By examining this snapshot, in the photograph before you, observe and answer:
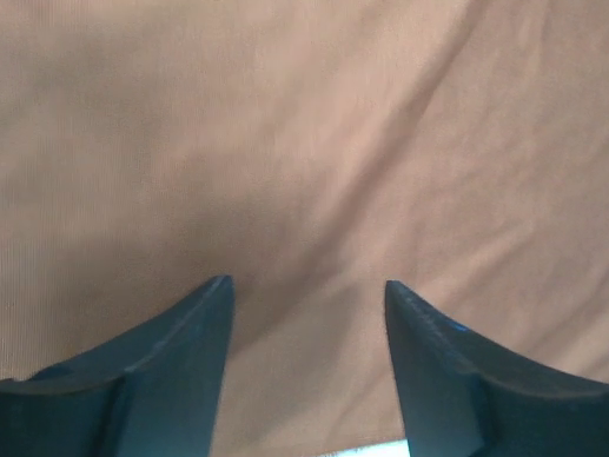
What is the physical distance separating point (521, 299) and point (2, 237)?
20.6cm

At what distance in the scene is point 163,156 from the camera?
132 millimetres

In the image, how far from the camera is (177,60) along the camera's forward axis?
125 mm

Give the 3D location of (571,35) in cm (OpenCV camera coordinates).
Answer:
(10.2, -7.3, 17.3)

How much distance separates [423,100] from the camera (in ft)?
0.518

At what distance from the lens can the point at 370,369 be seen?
0.192 m

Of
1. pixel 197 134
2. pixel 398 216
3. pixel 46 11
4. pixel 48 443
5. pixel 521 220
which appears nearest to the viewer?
pixel 48 443

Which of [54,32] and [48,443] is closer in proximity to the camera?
[48,443]

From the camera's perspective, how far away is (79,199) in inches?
5.02

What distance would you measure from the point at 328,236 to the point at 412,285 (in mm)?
47

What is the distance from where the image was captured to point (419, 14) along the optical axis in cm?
14.7

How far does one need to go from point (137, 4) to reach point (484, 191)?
0.138m

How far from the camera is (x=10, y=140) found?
0.117 metres

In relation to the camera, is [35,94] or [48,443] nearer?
[48,443]

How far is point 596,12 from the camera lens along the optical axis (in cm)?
17.4

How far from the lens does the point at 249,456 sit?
0.183 meters

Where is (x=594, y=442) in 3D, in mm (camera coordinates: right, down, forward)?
(29, 21, 44)

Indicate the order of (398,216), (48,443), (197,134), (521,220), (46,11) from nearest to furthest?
(48,443) < (46,11) < (197,134) < (398,216) < (521,220)

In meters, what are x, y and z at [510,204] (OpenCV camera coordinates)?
(0.086, -0.010, 0.190)

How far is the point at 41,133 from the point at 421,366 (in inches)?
4.31

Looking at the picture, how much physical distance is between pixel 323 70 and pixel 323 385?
120 millimetres

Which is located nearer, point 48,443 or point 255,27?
point 48,443

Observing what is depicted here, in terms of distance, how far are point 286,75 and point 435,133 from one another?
2.35 inches
